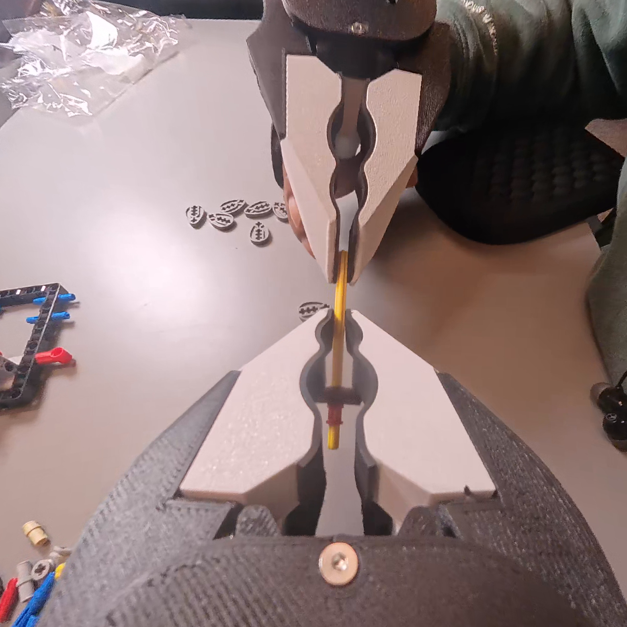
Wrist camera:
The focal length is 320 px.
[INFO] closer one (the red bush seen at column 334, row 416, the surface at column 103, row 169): the red bush seen at column 334, row 416
